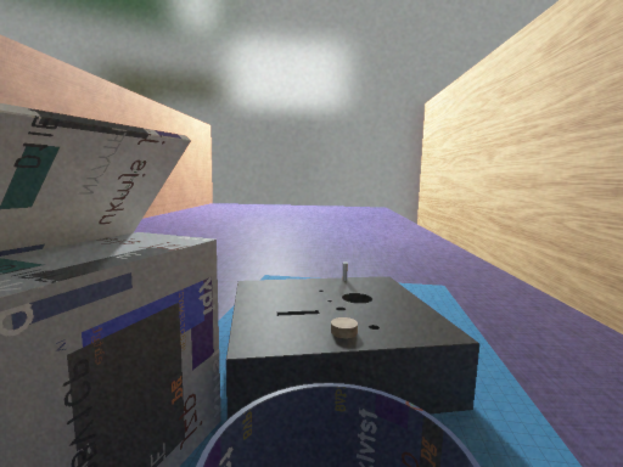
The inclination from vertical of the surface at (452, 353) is 0°.
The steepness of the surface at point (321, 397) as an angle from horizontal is 90°.
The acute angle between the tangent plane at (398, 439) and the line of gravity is 1°.
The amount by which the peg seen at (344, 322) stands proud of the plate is 0.8 cm.
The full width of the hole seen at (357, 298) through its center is 2.9 cm.
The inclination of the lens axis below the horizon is 9°.
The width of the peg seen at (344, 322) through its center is 2.0 cm.
